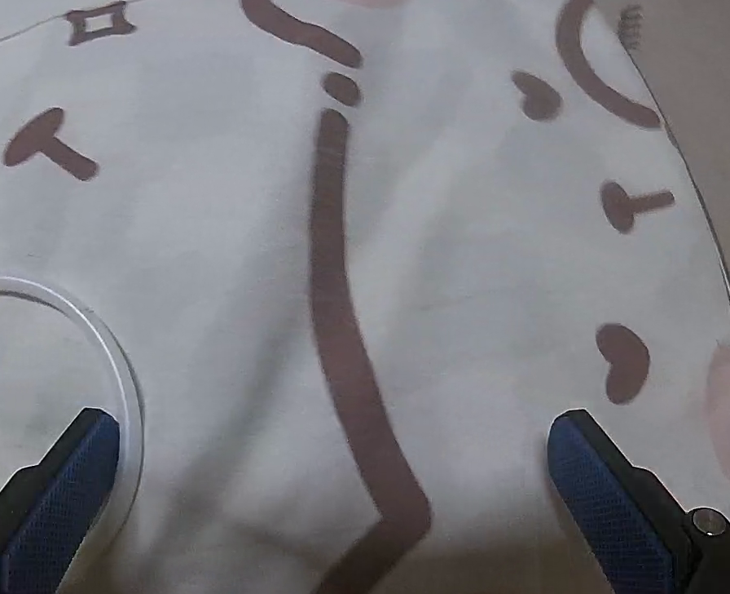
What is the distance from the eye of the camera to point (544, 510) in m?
0.119

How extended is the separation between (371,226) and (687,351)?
110mm

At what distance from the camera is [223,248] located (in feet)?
0.414

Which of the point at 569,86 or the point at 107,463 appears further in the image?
the point at 569,86

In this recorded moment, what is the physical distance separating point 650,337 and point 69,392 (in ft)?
0.540

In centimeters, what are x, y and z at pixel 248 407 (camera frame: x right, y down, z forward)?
(-2.7, 2.6, 11.5)

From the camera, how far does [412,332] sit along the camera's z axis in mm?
129

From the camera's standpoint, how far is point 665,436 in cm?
12.9

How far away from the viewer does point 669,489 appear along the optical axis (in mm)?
124

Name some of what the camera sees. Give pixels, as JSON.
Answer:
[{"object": "white ring", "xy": [9, 386]}]

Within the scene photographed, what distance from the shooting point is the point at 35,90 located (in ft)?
0.433

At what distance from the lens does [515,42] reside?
17.7 cm

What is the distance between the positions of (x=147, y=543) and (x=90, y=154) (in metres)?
0.108

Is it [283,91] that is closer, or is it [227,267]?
[227,267]

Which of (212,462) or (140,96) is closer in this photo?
(212,462)

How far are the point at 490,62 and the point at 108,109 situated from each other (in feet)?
0.446

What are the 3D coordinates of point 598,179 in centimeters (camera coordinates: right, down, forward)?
(8.1, -3.9, 15.7)

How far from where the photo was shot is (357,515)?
0.111m
